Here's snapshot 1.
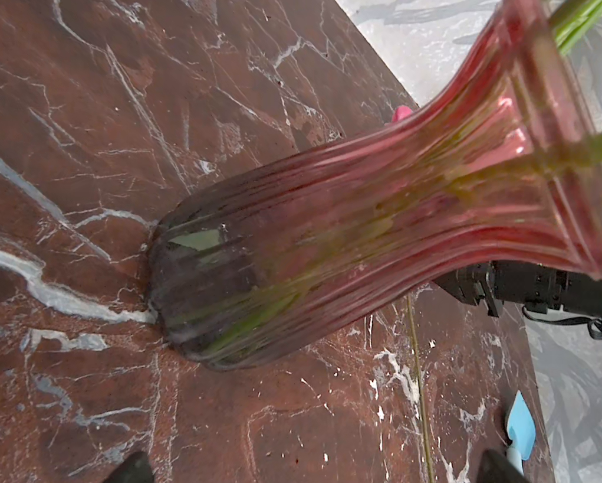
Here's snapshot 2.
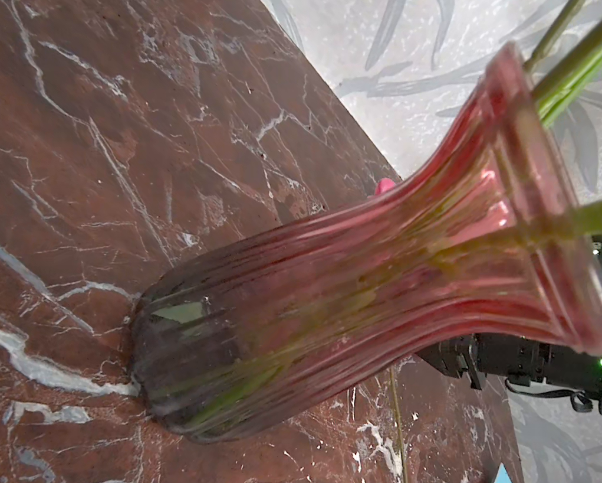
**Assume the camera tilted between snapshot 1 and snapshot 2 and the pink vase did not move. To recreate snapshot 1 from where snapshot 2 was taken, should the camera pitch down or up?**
Down

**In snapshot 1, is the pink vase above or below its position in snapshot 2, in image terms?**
Above

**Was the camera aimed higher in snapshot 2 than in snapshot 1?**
Yes

